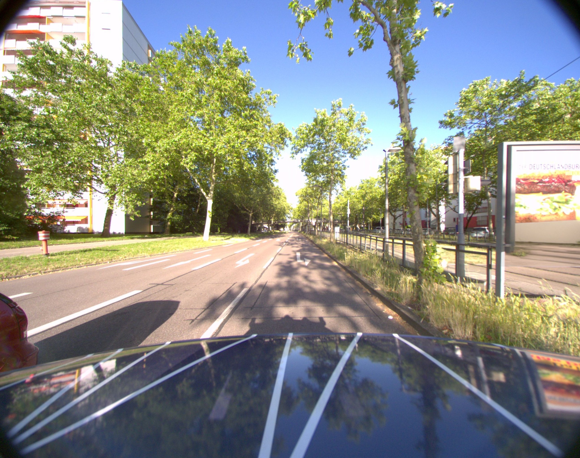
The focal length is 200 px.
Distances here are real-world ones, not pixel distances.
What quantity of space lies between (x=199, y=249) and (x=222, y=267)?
9493 millimetres

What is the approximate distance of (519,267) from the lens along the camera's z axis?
126 inches

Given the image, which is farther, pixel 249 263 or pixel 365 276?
pixel 249 263

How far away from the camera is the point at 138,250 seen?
45.6 feet

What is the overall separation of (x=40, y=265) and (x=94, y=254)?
290 cm

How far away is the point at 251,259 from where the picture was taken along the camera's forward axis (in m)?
11.6

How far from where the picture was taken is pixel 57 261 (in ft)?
31.1

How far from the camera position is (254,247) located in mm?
19897

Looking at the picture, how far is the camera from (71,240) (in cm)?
1709

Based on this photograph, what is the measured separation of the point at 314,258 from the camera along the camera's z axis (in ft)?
37.2

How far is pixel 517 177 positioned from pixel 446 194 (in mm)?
3064

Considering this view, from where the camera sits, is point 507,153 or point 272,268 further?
point 272,268

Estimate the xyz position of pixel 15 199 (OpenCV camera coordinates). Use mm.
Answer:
(-19004, -2211, 14071)

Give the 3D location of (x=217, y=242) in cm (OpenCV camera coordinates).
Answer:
(-831, 121, 2298)

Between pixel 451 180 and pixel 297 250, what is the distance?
1091 cm

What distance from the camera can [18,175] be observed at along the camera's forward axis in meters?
14.6

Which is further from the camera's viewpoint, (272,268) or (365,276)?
(272,268)

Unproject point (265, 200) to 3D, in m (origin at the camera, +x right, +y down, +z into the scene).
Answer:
(-5.58, -6.74, 44.93)

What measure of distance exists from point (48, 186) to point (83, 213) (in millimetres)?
27418

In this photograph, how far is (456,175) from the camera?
5654 millimetres

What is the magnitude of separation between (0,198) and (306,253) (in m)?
20.3

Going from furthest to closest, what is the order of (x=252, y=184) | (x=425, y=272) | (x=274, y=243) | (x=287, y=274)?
(x=252, y=184) > (x=274, y=243) > (x=287, y=274) > (x=425, y=272)

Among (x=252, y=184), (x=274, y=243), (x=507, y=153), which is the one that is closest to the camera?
(x=507, y=153)
